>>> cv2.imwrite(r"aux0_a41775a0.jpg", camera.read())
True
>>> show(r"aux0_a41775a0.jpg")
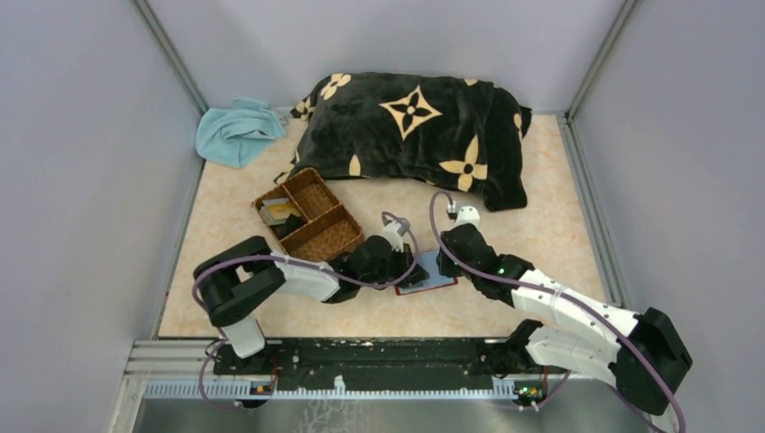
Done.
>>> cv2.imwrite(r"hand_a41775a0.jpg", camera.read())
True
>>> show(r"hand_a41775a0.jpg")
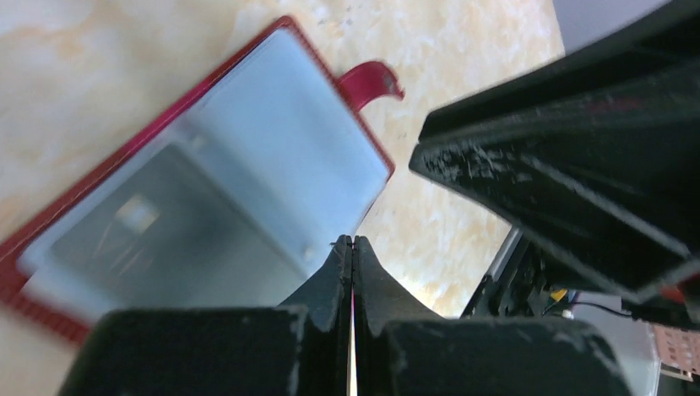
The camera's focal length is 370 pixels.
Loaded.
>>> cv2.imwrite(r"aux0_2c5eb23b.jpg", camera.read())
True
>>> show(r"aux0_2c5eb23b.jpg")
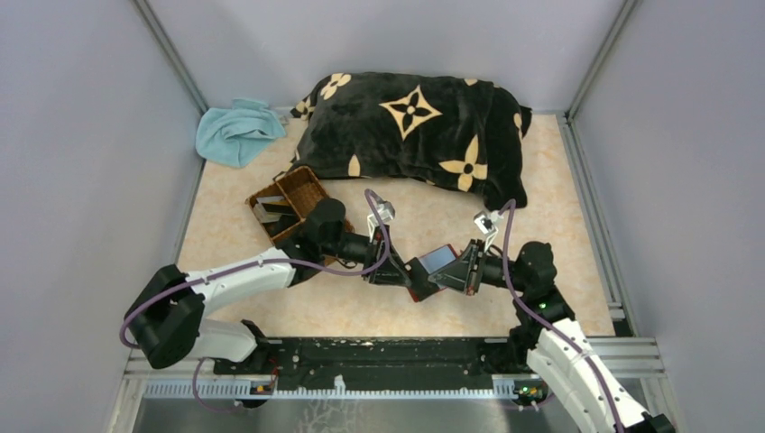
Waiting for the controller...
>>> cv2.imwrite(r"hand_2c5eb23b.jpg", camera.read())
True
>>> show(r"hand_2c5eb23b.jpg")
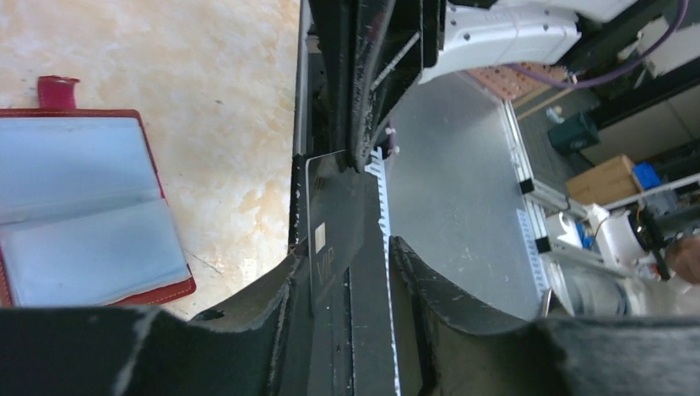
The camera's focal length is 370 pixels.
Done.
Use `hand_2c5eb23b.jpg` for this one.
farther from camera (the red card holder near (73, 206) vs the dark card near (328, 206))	red card holder
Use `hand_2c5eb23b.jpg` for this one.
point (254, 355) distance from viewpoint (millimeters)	51
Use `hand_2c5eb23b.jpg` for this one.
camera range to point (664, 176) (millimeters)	3353
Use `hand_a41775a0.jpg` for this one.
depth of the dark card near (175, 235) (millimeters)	134
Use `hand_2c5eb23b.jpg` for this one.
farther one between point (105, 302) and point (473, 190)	point (473, 190)
